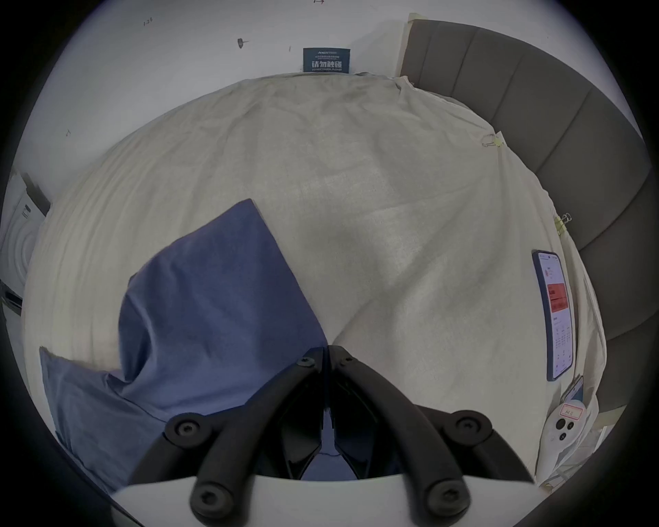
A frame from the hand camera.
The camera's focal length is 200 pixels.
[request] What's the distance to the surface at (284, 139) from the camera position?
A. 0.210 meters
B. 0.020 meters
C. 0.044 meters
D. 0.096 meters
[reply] A
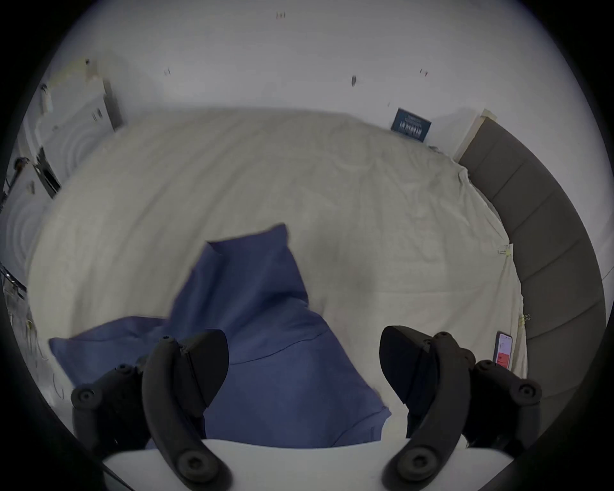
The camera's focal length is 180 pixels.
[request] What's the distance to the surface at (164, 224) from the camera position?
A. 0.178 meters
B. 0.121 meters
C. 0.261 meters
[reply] C
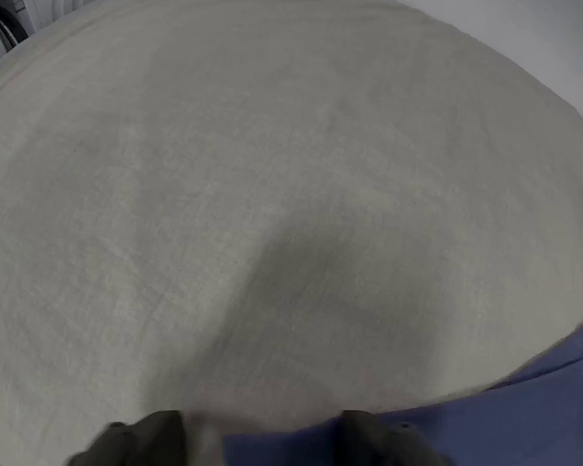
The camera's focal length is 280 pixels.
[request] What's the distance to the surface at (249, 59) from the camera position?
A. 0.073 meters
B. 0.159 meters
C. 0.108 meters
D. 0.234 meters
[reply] D
